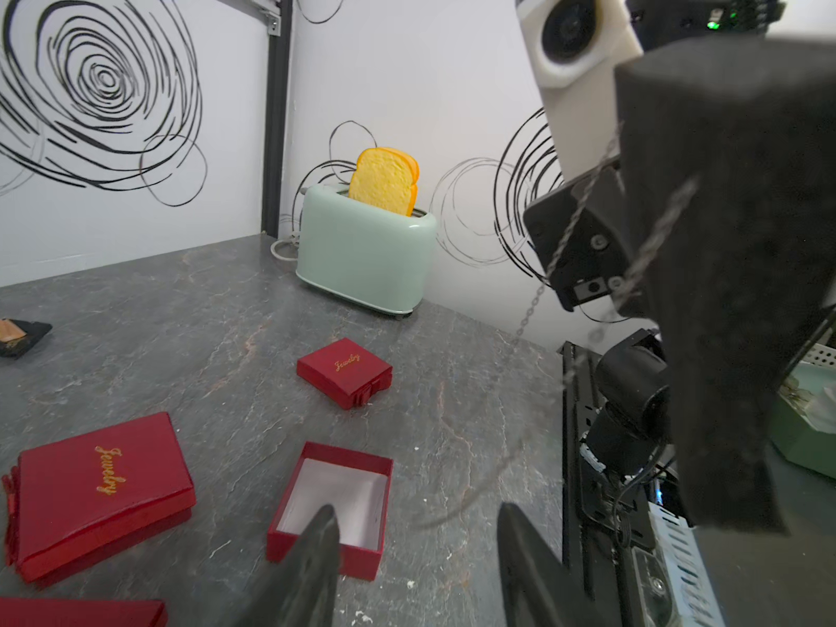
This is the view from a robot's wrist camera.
Input: Robot, how far forward along the gripper's pointing direction is the open white-lined red box at [344, 498] from your fingertips? Reply in plain English.
Output: 14.7 centimetres ahead.
Input: Is the gripper more to the left than the open white-lined red box at [344, 498] is? (Y/N)
Output: N
